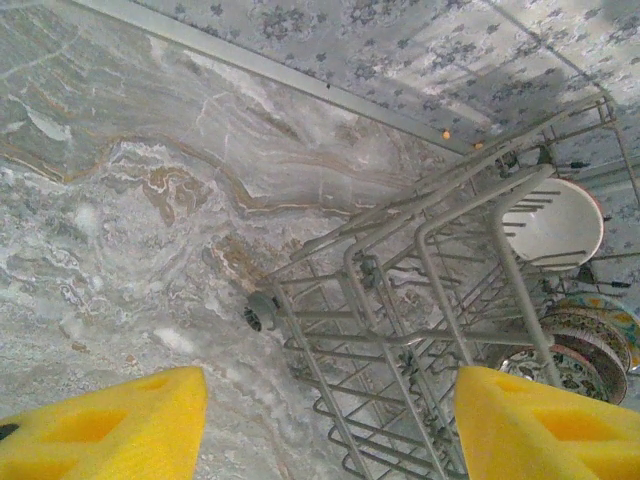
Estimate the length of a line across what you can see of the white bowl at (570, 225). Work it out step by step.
Actual span ≈ 11.8 cm
Edge pixels: (522, 258), (592, 197)
Span in pixels = √((592 - 522)² + (258 - 197)²) = 93 px
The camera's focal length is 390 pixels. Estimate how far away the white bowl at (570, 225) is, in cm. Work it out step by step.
Depth = focal length × actual span / span in pixels = 390 × 11.8 / 93 = 49.5 cm
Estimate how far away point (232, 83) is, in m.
0.370
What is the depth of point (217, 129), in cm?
35.3
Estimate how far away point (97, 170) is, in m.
0.291
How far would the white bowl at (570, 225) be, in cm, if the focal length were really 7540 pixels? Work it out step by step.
Depth = focal length × actual span / span in pixels = 7540 × 11.8 / 93 = 956.7 cm
